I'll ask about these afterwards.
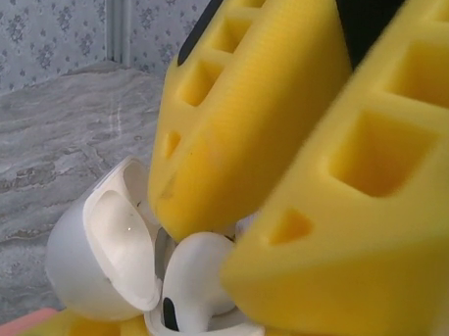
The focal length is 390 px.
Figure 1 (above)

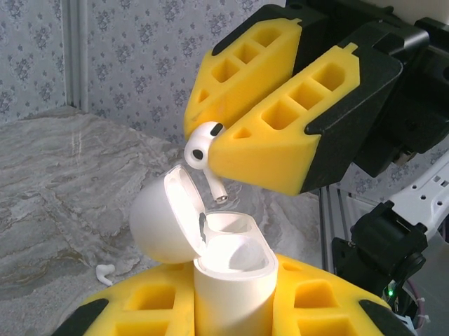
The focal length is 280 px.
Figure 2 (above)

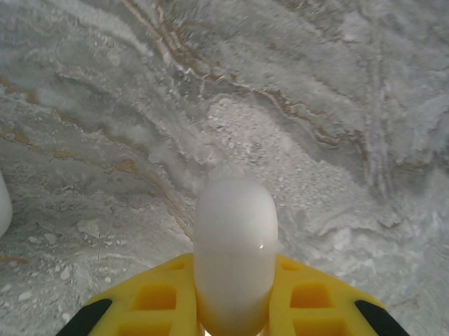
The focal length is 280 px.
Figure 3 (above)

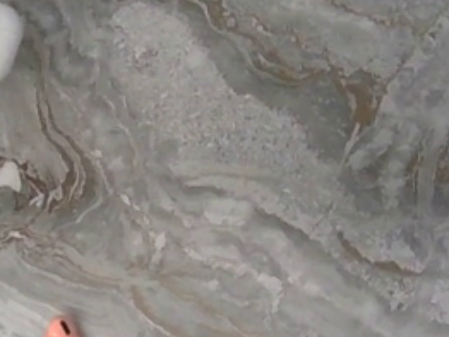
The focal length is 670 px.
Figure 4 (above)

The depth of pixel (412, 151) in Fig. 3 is 0.304m.
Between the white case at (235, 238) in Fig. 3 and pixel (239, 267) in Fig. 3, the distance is 0.007m.
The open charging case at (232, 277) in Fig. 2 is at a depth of 0.062m.
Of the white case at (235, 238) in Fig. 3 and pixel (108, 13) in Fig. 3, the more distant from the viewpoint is pixel (108, 13) in Fig. 3.
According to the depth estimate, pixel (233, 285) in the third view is 0.062m from the camera.
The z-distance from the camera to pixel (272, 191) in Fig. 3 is 0.189m.
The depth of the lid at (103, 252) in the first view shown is 0.057m.
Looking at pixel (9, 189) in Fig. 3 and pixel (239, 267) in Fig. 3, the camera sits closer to pixel (239, 267) in Fig. 3.
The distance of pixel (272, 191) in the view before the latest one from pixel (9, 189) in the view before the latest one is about 0.143m.
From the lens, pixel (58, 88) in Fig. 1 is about 0.703m away.
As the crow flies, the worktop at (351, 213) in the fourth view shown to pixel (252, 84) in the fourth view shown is 0.088m.
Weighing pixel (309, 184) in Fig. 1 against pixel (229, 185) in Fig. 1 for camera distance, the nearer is pixel (309, 184) in Fig. 1.
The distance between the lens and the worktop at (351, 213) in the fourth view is 0.326m.
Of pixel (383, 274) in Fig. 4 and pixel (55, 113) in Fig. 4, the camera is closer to pixel (383, 274) in Fig. 4.
